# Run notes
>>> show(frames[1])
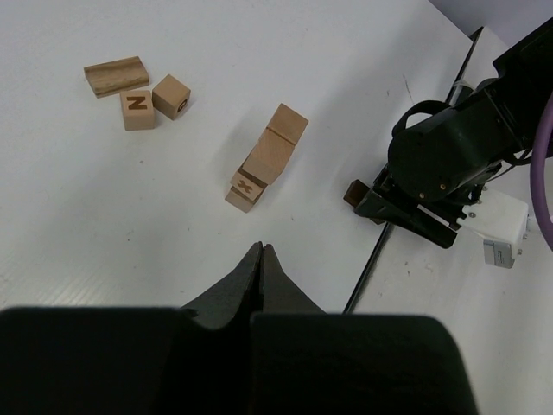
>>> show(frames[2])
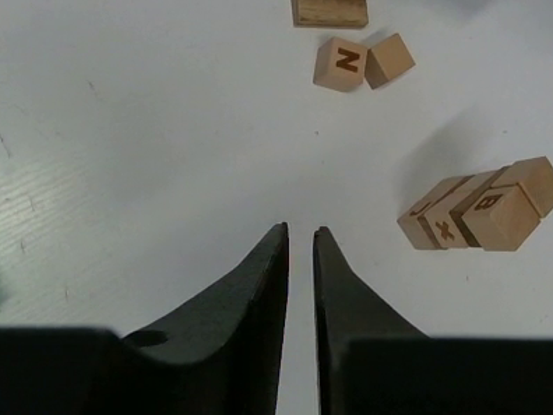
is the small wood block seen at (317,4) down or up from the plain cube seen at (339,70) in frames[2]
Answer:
up
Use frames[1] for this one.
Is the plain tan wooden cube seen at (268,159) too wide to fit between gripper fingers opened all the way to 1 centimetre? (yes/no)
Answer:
yes
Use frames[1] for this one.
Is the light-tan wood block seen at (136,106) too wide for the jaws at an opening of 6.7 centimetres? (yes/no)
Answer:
no
